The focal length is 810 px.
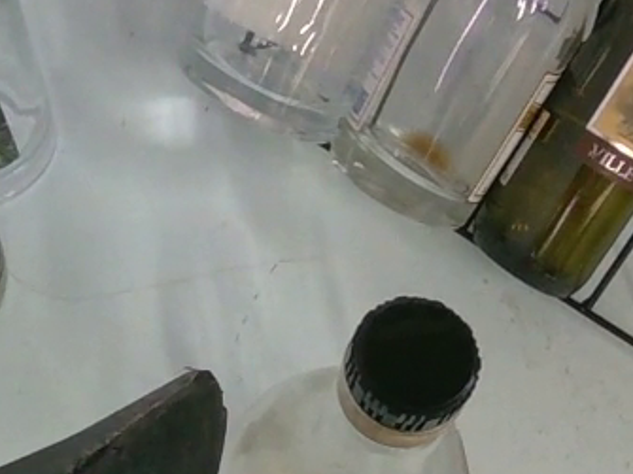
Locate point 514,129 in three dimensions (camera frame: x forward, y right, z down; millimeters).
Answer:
(417, 104, -56)

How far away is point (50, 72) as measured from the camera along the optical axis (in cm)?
51.5

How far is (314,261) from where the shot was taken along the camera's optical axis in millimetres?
467

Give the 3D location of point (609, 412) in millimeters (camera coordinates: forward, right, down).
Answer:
(436, 166, 100)

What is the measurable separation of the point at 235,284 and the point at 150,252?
0.05 m

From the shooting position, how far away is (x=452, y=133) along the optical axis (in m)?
0.43

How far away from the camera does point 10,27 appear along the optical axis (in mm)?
400

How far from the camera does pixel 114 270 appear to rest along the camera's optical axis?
17.86 inches

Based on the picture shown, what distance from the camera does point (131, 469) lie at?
4.44 inches

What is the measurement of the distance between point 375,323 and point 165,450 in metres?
0.06

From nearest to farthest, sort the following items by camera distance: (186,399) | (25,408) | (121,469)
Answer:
1. (121,469)
2. (186,399)
3. (25,408)

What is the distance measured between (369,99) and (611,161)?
12.8 centimetres

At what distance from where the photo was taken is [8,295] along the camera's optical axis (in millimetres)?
442

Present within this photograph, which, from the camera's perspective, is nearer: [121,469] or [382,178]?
[121,469]

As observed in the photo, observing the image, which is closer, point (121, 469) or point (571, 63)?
point (121, 469)

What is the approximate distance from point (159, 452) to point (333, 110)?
33.2 centimetres

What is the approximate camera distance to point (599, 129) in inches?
15.47

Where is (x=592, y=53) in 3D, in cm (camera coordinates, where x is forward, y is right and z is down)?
(40.5, 14.1, -9.4)

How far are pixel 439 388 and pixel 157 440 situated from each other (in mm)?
67

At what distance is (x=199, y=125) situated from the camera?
506 mm

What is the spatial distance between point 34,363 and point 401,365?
300mm

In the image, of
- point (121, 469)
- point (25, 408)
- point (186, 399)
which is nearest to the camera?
point (121, 469)
